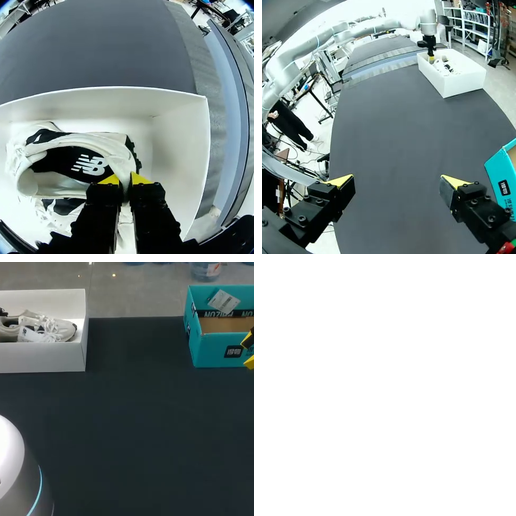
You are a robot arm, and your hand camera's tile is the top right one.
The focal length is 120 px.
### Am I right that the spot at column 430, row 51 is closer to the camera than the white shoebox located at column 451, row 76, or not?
no

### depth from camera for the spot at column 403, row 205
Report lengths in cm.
35.5 centimetres

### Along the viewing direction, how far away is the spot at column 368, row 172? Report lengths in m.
0.469 metres

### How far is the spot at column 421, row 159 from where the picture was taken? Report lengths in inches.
17.1 inches

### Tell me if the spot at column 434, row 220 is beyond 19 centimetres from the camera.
yes

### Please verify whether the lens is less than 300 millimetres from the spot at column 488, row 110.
no

